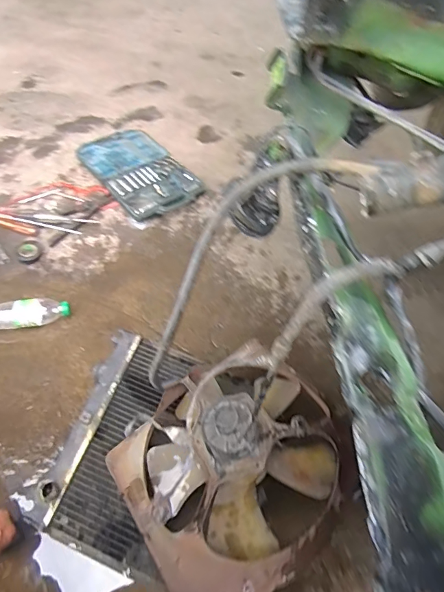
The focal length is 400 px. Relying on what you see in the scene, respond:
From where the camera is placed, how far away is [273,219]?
0.43 meters

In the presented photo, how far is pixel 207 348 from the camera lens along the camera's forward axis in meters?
0.88

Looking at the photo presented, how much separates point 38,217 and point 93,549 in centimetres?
72.4

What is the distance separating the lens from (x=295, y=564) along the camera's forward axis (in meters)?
0.53

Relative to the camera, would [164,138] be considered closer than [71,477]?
No

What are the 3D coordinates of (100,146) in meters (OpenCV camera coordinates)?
(-0.369, -0.455, 1.128)

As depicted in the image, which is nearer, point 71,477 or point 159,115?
point 71,477

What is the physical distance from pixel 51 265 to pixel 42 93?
0.76 meters

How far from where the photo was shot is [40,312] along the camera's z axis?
84.2 cm

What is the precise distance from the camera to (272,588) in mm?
519

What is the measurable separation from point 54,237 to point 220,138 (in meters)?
0.62

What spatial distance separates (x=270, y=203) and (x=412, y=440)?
0.25 metres

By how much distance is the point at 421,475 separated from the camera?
263mm

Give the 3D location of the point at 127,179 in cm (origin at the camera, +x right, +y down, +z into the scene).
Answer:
(-26.6, -33.1, 106.6)

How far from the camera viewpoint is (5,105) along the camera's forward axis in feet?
4.00

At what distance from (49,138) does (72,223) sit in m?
0.39

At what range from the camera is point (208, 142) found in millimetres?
1243

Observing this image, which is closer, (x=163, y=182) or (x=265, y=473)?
(x=265, y=473)

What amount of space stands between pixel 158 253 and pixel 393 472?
2.704ft

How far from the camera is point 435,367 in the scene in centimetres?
90.8

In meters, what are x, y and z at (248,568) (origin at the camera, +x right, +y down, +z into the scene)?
(0.027, 0.308, 0.514)

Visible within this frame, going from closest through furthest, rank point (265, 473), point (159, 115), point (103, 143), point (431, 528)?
1. point (431, 528)
2. point (265, 473)
3. point (103, 143)
4. point (159, 115)

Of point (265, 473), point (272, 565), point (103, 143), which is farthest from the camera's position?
point (103, 143)
